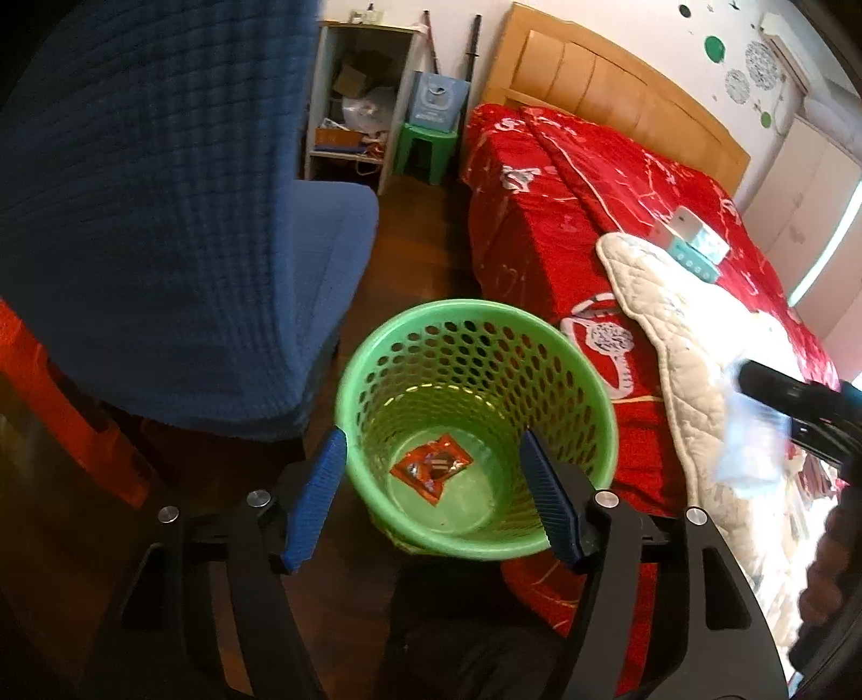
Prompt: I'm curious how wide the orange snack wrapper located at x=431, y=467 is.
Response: 0.094m

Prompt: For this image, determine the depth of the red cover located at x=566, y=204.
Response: 0.612m

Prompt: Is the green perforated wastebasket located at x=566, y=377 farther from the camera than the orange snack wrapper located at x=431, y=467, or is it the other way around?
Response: The orange snack wrapper

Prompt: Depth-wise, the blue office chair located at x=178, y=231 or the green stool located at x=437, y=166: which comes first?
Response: The blue office chair

